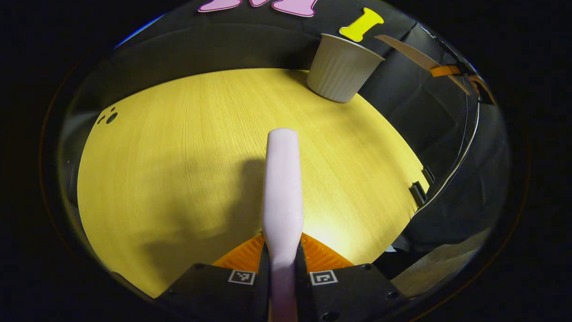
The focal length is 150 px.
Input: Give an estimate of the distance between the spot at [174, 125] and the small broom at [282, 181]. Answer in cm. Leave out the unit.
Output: 20.9
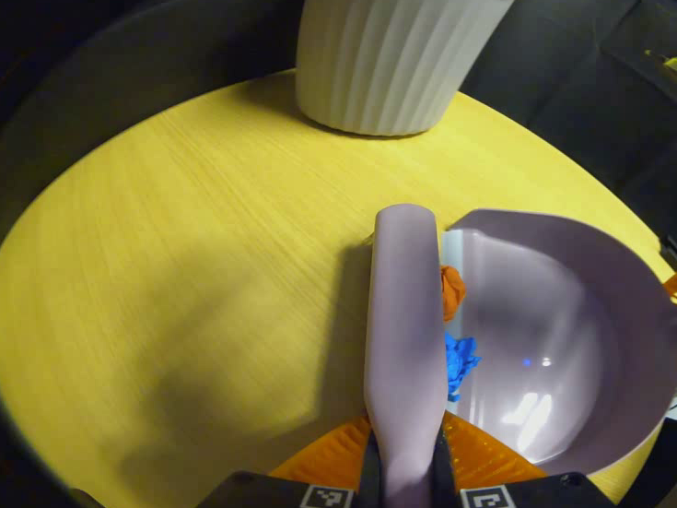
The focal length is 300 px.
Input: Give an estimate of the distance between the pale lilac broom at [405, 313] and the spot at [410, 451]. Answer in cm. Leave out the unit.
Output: 5.9
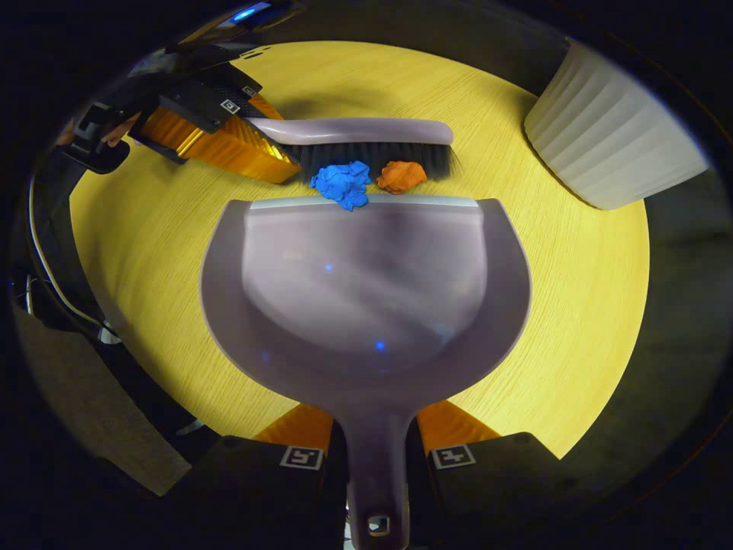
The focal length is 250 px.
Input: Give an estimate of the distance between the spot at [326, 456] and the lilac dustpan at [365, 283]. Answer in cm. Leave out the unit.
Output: 13.2
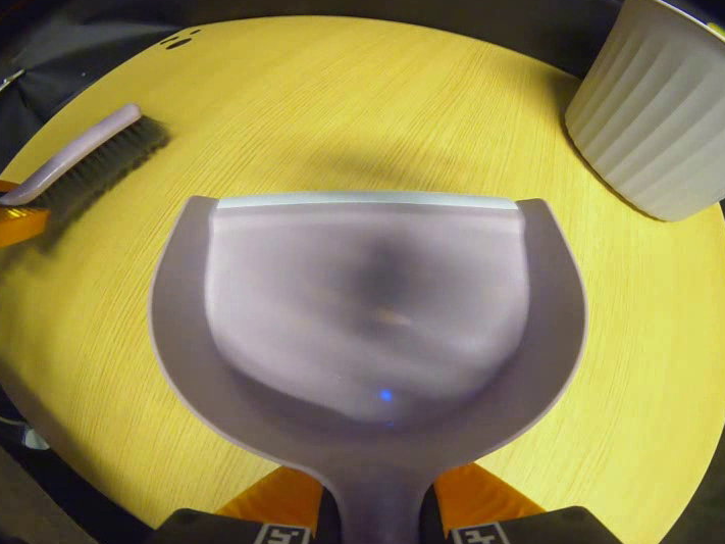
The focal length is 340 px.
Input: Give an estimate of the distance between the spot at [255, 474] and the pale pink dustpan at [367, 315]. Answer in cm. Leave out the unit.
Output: 12.6
